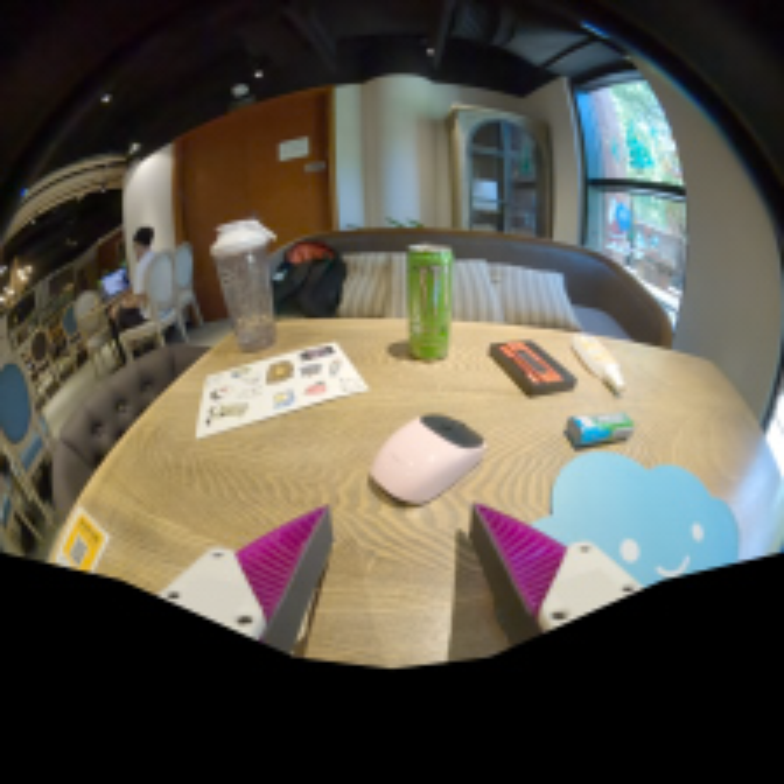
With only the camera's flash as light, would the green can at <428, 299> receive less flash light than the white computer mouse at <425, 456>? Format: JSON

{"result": "yes"}

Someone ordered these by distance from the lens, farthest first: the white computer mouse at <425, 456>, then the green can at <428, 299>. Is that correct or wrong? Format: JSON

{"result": "wrong"}

